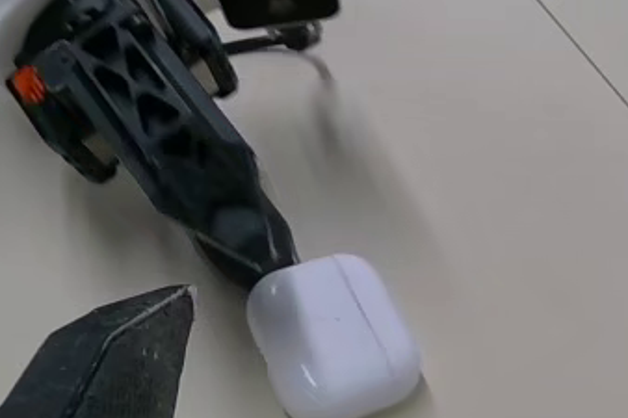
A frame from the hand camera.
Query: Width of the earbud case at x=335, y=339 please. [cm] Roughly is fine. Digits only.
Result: 5
